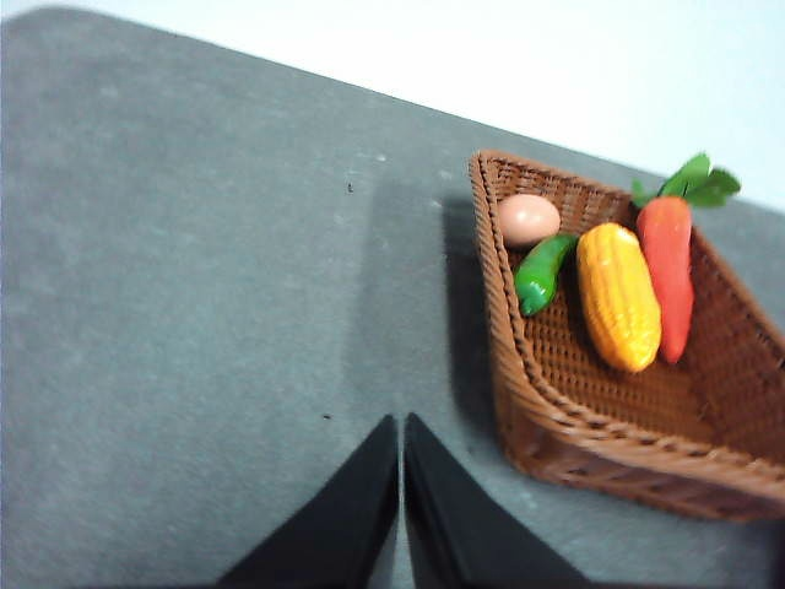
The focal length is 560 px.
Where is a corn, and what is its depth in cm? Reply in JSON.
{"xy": [618, 295], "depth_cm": 34.7}
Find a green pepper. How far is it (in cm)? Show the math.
Position in the image: (539, 274)
Edge pixels: (522, 264), (557, 278)
Size in the image = sqrt((557 - 522)**2 + (278 - 264)**2) = 38 px
Real size ~ 2.5 cm
Distance from the camera = focal length * real size / size in the image = 560 * 2.5 / 38 = 36.8 cm
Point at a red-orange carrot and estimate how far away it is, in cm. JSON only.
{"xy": [667, 276], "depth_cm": 40.2}
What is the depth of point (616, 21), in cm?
65.0
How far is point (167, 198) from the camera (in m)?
0.378
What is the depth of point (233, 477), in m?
0.234
